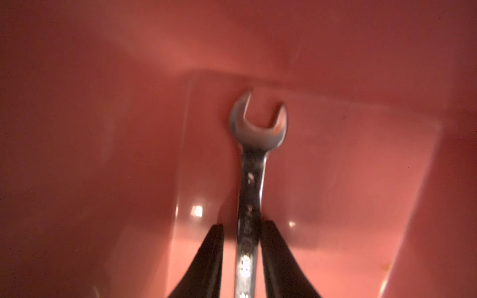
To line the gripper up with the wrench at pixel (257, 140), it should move 0.01m to the right and 0.05m up.
